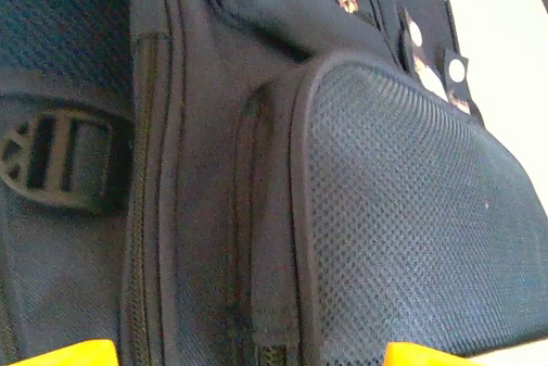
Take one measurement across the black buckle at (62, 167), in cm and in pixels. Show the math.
Physical size ≈ 3.3 cm
Edges: (56, 205), (73, 110)
Size in the image = √((73 − 56)² + (205 − 110)²) = 97 px
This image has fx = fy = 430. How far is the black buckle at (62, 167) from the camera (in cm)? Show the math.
Distance from the camera = focal length × physical size ÷ size in the image = 430 × 3.3 ÷ 97 = 14.6 cm
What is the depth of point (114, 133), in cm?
15.0
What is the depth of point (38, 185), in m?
0.14
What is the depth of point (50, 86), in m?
0.14
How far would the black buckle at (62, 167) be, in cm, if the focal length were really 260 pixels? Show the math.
Distance from the camera = focal length × physical size ÷ size in the image = 260 × 3.3 ÷ 97 = 8.8 cm
